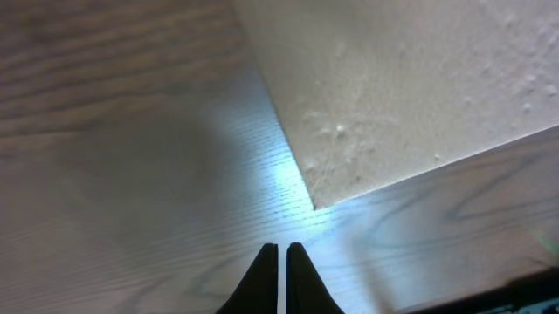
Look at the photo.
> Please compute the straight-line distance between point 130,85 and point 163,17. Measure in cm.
Approximately 6.0 cm
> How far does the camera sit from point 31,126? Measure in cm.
Approximately 23.5 cm
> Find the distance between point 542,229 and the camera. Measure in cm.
Approximately 33.6 cm
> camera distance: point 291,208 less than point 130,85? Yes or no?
No
